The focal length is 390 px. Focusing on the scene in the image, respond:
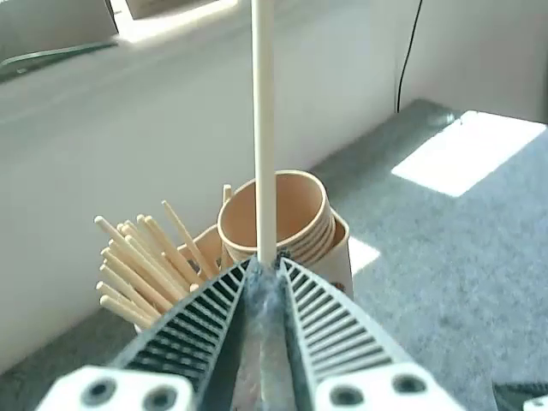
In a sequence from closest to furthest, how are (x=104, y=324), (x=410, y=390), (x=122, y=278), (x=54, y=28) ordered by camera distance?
1. (x=410, y=390)
2. (x=122, y=278)
3. (x=54, y=28)
4. (x=104, y=324)

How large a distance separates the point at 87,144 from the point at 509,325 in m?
0.449

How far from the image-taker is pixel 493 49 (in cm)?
83.4

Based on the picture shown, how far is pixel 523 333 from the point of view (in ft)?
1.118

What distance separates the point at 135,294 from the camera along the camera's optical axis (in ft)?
0.817

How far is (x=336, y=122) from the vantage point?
0.637 metres

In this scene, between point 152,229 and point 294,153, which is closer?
point 152,229

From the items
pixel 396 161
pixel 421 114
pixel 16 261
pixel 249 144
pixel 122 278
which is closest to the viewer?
pixel 122 278

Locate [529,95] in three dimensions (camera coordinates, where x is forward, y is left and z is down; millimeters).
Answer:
(1026, -680, -290)

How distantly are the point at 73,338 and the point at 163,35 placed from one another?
1.183 ft

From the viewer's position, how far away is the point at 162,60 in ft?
1.396

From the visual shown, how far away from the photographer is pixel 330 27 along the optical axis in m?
0.558

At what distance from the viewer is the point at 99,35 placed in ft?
1.143

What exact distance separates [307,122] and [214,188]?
0.183 metres

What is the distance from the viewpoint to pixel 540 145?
1.785ft

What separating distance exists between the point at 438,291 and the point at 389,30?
44.5 cm

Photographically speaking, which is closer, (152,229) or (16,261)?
(152,229)

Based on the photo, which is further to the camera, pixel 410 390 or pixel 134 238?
pixel 134 238

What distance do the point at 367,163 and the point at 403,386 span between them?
558mm

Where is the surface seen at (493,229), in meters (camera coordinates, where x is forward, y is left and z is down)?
(0.444, -0.252, 0.028)

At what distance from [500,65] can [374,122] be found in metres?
0.413

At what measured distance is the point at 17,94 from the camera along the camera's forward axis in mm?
329

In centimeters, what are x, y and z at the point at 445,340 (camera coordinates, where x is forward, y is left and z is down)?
(35.2, -15.6, 12.3)
